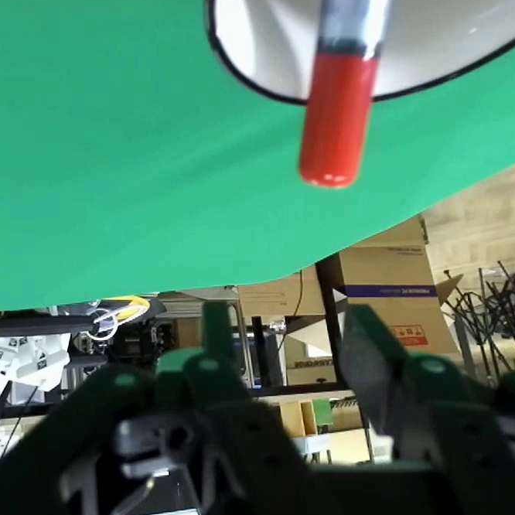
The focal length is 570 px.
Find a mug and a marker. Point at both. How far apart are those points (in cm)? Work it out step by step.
Mug: at (450, 41), depth ≈ 15.4 cm
Marker: at (338, 122), depth ≈ 14.8 cm
Gap across the image ≈ 4.0 cm
Depth gap = 15.4 - 14.8 = 0.6 cm
Total distance = sqrt(gap across the image^2 + depth gap^2) = sqrt(4.0^2 + 0.6^2) = 4.0 cm
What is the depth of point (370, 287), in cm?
259.3
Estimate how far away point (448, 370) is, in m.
0.13
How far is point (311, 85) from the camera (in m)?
0.15
